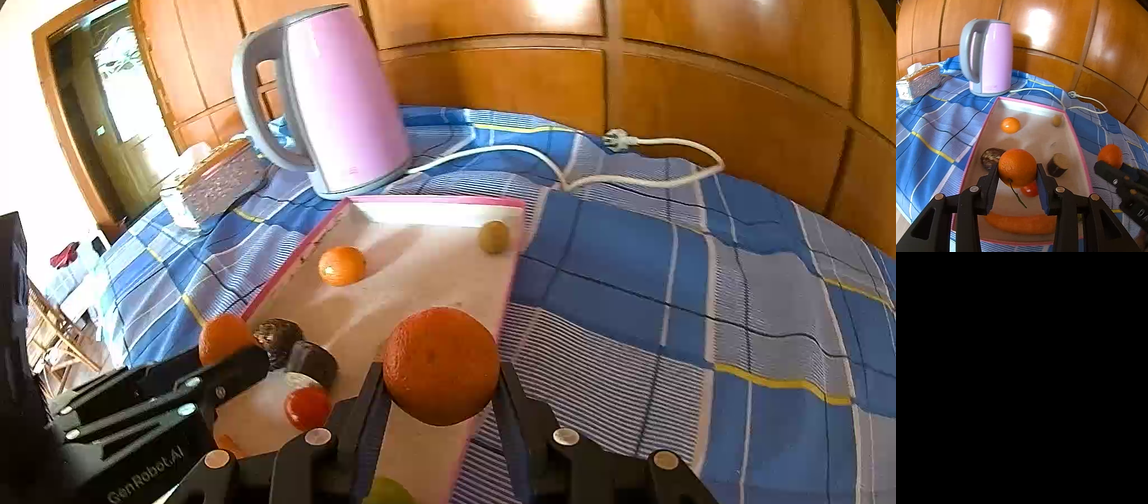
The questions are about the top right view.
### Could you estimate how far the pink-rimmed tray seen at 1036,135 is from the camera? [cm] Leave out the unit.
25.8

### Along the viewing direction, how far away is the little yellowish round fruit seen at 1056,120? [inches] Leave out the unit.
11.5

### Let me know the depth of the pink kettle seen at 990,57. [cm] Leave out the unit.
27.8

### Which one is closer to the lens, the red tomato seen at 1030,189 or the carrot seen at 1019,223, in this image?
carrot

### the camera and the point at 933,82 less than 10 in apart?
No.

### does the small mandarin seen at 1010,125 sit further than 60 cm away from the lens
No.

